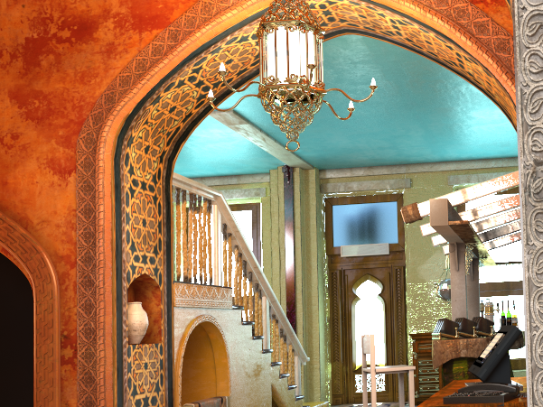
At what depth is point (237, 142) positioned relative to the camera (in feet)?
42.3

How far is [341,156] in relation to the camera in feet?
45.3

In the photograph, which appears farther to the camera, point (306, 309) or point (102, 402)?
point (306, 309)

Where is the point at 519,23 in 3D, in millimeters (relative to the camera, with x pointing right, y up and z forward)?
(982, 749, 3106)

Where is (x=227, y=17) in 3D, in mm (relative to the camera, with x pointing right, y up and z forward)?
(-363, 1583, 7170)

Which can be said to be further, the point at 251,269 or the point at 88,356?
the point at 251,269

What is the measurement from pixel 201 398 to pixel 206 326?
953 mm

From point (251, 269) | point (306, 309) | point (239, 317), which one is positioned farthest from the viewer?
point (306, 309)

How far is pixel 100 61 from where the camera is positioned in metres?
7.56

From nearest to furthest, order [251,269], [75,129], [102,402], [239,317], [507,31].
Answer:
[507,31]
[102,402]
[75,129]
[239,317]
[251,269]

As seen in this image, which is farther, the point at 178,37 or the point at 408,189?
the point at 408,189

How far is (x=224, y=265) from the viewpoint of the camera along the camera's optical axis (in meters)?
9.86

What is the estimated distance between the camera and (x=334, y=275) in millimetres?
14736

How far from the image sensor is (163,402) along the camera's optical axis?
7868mm

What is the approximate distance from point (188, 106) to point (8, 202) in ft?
5.81

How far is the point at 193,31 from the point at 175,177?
1814 mm

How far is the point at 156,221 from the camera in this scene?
808 cm

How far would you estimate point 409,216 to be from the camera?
7679 millimetres

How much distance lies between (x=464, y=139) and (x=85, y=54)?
6.74 metres

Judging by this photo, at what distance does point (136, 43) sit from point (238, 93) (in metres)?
2.98

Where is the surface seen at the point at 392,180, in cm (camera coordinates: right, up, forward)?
(219, 46, 1444)

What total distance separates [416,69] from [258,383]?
4472 millimetres

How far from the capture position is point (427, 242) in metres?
14.1
